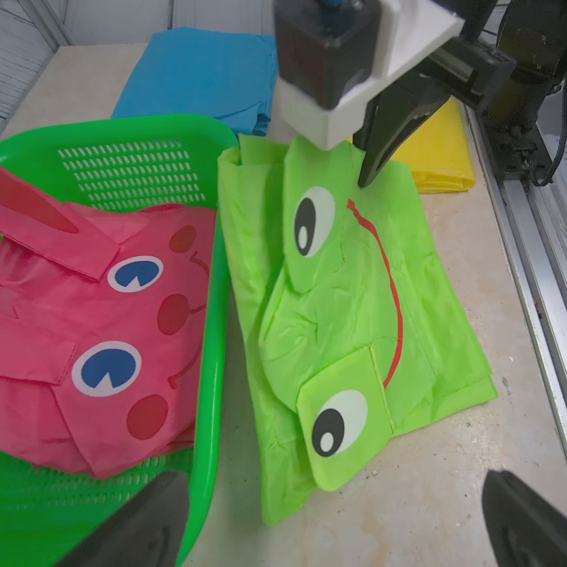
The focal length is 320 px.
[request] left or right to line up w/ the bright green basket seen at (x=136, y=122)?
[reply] For the bright green basket seen at (x=136, y=122), it's left.
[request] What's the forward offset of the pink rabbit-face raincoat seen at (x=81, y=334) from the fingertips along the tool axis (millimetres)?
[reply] About 175 millimetres, forward only.
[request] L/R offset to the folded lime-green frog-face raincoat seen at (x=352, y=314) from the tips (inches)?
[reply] Estimate: 0.7 inches right.
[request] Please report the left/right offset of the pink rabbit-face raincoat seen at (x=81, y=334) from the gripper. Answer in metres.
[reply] It comes to 0.216 metres left.
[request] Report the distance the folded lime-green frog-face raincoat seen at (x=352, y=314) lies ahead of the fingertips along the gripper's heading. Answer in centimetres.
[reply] 12.8 centimetres or so.
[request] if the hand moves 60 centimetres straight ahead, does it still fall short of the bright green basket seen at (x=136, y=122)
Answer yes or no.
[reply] No
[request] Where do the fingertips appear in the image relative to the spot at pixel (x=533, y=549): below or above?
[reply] In the image, the fingertips are above the spot at pixel (x=533, y=549).
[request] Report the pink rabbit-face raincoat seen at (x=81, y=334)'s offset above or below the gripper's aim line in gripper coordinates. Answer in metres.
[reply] For the arm to point straight at the pink rabbit-face raincoat seen at (x=81, y=334), its up/down shift in gripper coordinates is 0.063 metres down.
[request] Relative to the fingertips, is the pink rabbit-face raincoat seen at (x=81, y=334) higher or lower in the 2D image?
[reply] The pink rabbit-face raincoat seen at (x=81, y=334) is higher in the 2D image.
